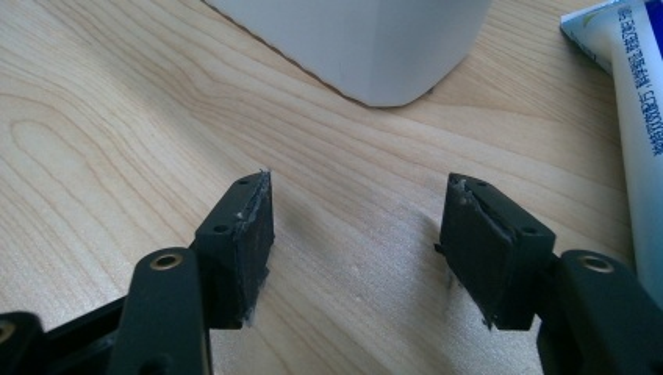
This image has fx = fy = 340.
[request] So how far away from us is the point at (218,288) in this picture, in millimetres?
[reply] I'd estimate 68 millimetres.
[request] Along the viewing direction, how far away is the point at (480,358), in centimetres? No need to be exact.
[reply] I'd estimate 9 centimetres.
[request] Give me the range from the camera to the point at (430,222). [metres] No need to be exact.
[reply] Roughly 0.11 metres from the viewpoint.
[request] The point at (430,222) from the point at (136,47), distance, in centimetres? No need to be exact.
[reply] Around 15 centimetres, point to point.
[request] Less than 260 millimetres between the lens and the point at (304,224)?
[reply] yep
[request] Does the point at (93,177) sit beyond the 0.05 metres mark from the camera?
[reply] yep
